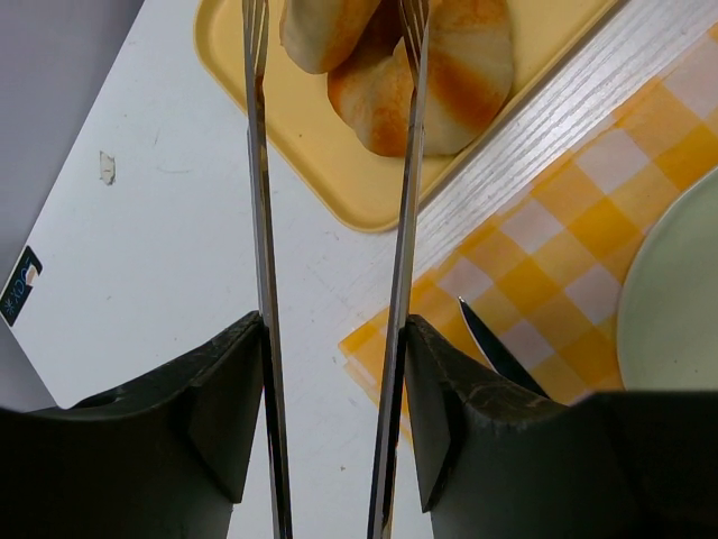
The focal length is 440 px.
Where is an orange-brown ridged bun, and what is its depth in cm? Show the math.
Pixel: (320, 30)
Edges: (281, 37), (360, 37)
Span in pixels = 360 - 281 = 79 px
Actual span ≈ 4.1 cm
Depth = focal length · actual span / span in pixels = 440 · 4.1 / 79 = 22.8 cm
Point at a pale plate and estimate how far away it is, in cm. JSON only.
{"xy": [669, 302], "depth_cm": 22.1}
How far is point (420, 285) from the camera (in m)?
0.277
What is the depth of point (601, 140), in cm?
21.6
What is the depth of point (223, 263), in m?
0.358
